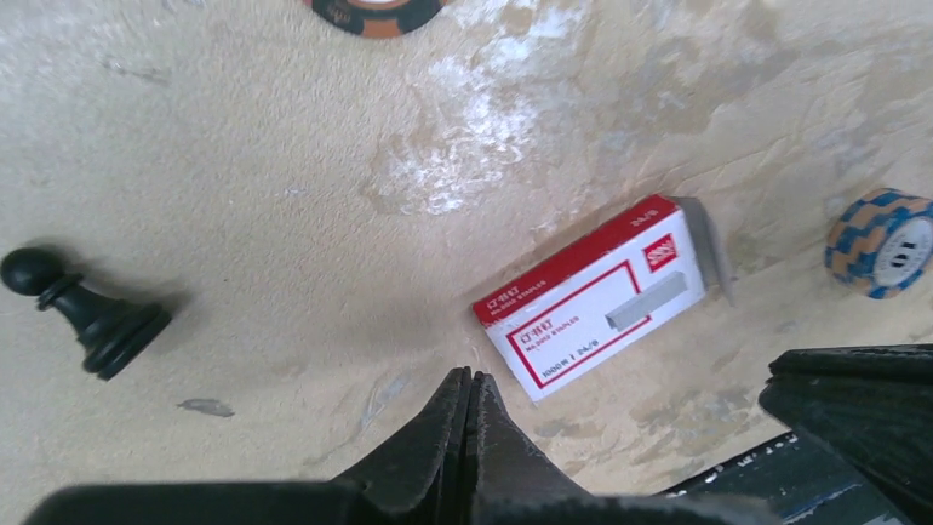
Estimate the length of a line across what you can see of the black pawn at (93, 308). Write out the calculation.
True span ≈ 3.1 cm
Edge pixels: (34, 249), (139, 353)
Span in pixels = √((139 − 34)² + (353 − 249)²) = 148 px
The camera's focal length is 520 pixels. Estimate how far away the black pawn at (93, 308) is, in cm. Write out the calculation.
Depth = focal length × true span / span in pixels = 520 × 3.1 / 148 = 10.9 cm
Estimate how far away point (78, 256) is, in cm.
12.1
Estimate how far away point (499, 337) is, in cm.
15.3
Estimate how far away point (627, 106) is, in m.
0.146
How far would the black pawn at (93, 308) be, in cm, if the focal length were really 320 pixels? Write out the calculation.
Depth = focal length × true span / span in pixels = 320 × 3.1 / 148 = 6.7 cm
